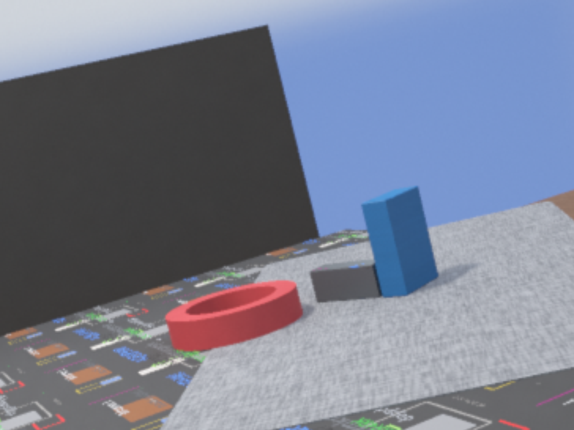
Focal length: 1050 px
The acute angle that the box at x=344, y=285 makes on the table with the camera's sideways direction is 38 deg.
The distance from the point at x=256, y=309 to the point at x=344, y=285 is 0.09 metres.
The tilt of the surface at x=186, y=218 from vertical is 0 deg.
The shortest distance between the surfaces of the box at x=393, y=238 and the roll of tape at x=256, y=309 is 0.07 metres.
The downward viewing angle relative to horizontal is 6 deg.
